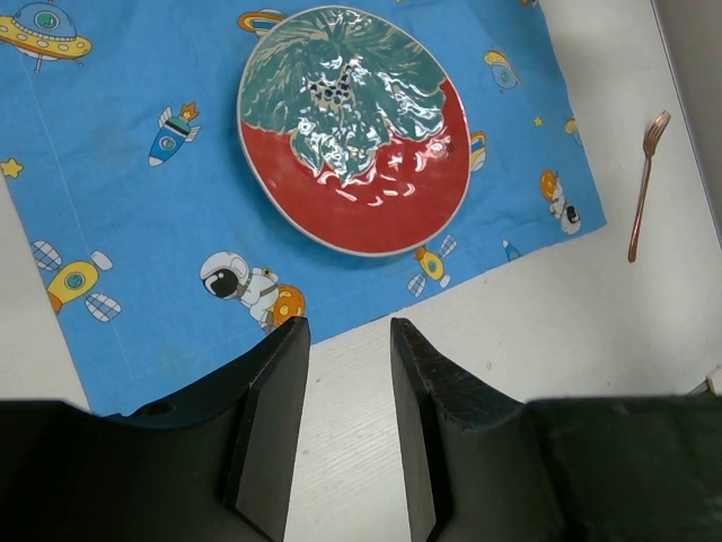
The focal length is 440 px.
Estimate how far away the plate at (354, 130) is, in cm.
35.6
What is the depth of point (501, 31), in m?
0.479
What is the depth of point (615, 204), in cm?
54.2
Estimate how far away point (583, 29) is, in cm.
54.8
